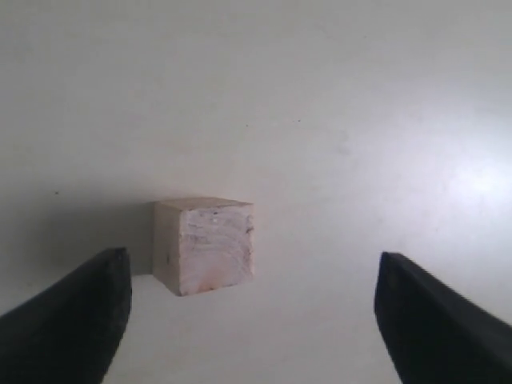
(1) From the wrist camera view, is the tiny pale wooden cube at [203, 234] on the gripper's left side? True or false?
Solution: True
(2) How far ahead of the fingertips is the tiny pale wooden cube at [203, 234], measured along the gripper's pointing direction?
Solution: About 0.060 meters
